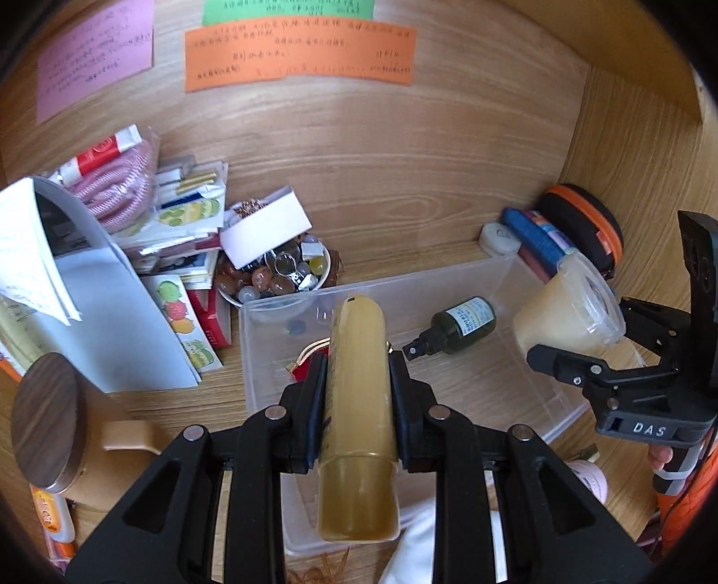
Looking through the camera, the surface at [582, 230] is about 28.7 centimeters away.
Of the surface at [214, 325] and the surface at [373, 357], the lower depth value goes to the surface at [373, 357].
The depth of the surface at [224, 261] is 22.0 centimeters.
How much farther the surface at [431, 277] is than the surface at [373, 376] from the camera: 13.1 centimeters.
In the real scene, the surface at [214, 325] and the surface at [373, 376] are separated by 16.7 centimeters, point to point.
